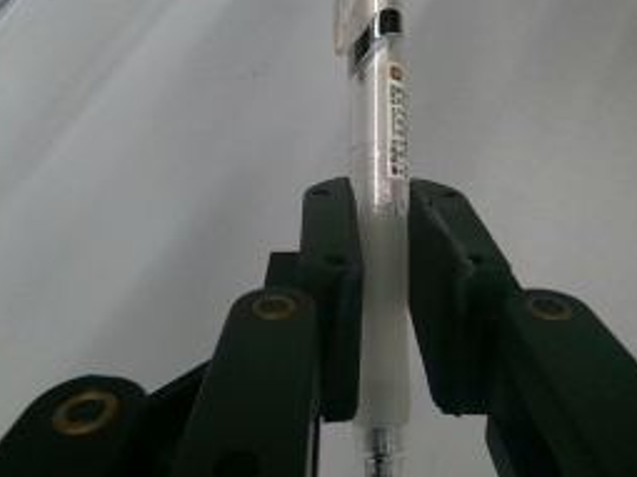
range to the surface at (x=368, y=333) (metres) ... 0.098
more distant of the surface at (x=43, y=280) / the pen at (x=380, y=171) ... surface at (x=43, y=280)
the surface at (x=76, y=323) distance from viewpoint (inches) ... 6.6
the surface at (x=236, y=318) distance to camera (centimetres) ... 7.2
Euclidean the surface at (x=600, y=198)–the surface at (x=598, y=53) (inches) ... 2.2
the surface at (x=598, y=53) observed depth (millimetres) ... 196
